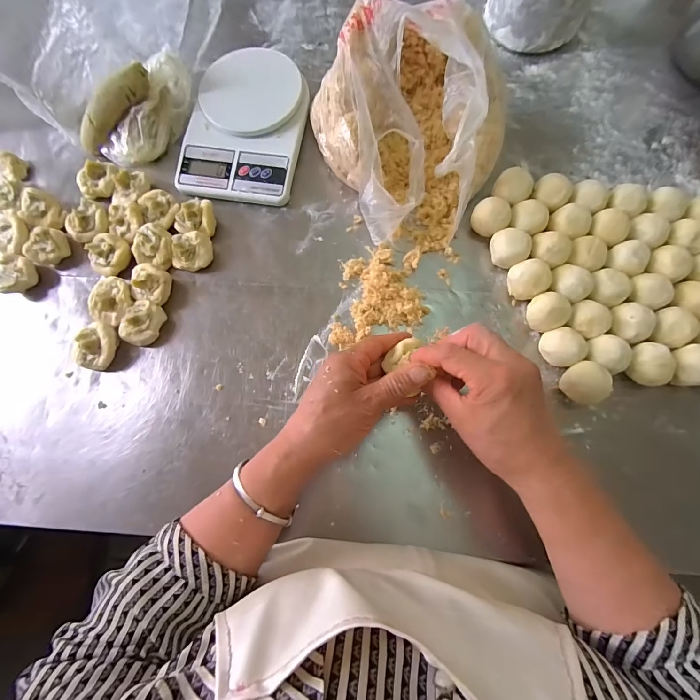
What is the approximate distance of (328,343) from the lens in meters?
0.407

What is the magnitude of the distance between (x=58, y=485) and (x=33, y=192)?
350 millimetres

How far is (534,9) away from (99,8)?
63.3 centimetres

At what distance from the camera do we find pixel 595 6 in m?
0.501

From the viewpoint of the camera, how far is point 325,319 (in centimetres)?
41.6

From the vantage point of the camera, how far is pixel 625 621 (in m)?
0.232

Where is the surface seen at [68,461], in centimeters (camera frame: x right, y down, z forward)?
(-31.2, 12.3, 38.2)

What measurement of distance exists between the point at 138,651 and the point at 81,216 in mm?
459

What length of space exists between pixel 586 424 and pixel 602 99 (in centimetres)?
43.9

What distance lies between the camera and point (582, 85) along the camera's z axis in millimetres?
479

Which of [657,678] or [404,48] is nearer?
[657,678]

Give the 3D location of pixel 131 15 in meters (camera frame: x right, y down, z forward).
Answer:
(-0.338, -0.518, 0.534)

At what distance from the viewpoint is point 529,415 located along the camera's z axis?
25.7cm

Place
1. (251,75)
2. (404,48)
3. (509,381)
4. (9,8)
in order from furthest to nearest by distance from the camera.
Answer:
(9,8) → (251,75) → (404,48) → (509,381)

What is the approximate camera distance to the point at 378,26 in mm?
371

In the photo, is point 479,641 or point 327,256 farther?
point 327,256

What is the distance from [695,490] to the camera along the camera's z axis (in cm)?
34.3

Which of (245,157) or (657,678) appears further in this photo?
(245,157)

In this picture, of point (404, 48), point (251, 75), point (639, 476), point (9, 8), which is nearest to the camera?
point (639, 476)

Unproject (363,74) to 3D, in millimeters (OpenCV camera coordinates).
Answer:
(15, -306, 384)

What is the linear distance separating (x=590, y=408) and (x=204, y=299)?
469mm

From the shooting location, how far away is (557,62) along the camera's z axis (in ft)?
1.615

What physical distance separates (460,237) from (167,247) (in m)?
0.362
